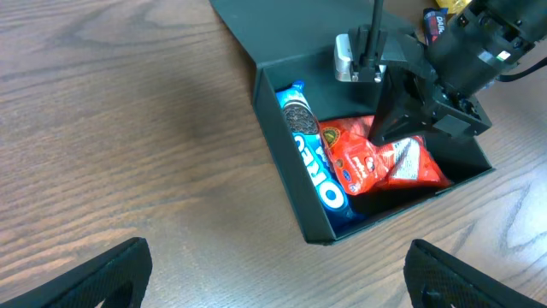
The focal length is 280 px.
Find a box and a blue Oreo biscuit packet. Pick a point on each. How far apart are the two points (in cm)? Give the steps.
Box: pixel (285, 30), depth ≈ 32.1 cm
Blue Oreo biscuit packet: pixel (301, 119), depth ≈ 30.7 cm
Difference in the image plane ≈ 10.6 cm
Depth difference = 32.1 - 30.7 = 1.4 cm
Straight-line distance = √(difference in the image plane² + depth difference²) = √(10.6² + 1.4²) = 10.7 cm
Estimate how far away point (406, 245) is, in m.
0.330
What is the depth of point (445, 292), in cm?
7.4
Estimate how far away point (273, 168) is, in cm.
33.1
